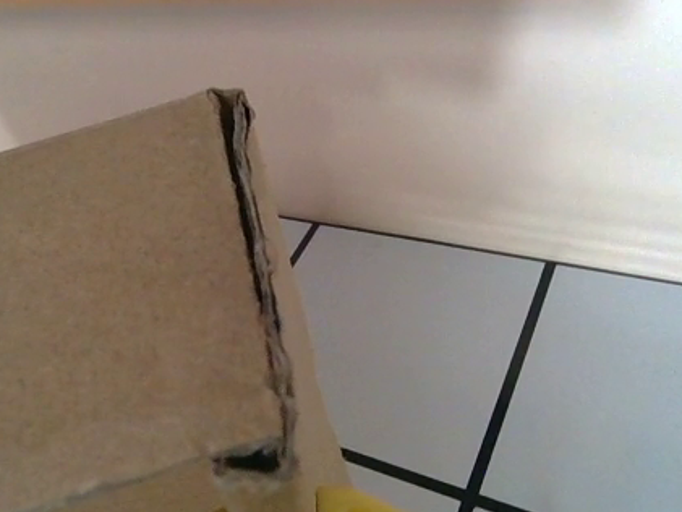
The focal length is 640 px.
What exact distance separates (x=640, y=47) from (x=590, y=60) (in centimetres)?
1.3

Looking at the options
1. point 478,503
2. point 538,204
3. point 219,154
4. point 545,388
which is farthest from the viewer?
point 538,204

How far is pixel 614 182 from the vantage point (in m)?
0.212

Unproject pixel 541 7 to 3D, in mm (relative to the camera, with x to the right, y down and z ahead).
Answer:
(54, -68, 183)

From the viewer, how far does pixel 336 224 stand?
0.285 m

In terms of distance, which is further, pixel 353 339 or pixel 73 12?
pixel 73 12

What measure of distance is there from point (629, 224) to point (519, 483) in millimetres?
94

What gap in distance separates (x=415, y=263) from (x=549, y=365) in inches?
2.66

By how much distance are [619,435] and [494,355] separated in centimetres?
4.5

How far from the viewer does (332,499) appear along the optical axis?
0.280ft

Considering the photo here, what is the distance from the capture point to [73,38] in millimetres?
270

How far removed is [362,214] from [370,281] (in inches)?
1.26

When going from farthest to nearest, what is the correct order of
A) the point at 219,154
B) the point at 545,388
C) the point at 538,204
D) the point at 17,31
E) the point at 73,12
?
the point at 17,31
the point at 73,12
the point at 538,204
the point at 545,388
the point at 219,154

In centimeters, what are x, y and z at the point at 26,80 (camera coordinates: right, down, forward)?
(-15.4, -8.6, 30.5)

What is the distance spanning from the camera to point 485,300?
0.239 meters

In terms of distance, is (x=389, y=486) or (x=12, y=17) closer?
(x=389, y=486)

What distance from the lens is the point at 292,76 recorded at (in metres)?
0.236

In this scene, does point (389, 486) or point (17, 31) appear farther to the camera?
point (17, 31)

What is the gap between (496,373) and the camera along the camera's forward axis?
21.6 cm

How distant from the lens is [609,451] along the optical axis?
0.190 meters

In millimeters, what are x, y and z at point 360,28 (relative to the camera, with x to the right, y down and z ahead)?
(6, -73, 211)

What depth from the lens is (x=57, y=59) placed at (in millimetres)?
285

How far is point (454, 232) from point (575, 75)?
80 millimetres
